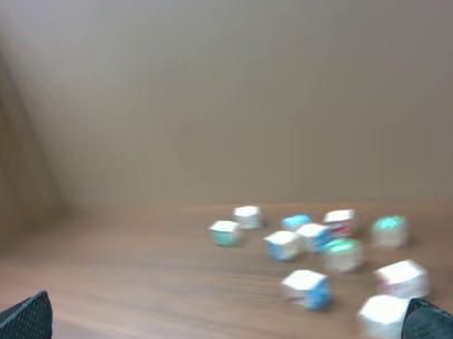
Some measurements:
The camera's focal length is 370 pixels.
Operator: If the image is read out row by row starting from the top, is the pale cube located at (315, 234) reached after the ball cube located at (382, 312)?
Robot: no
Operator: Which vertical edge of the picture, right or left, is nearest to the ball cube located at (382, 312)?
Robot: right
Operator: If each half of the frame held a separate inventory, which half's inventory, right or left, would contain the pale cube located at (315, 234)?
Robot: right
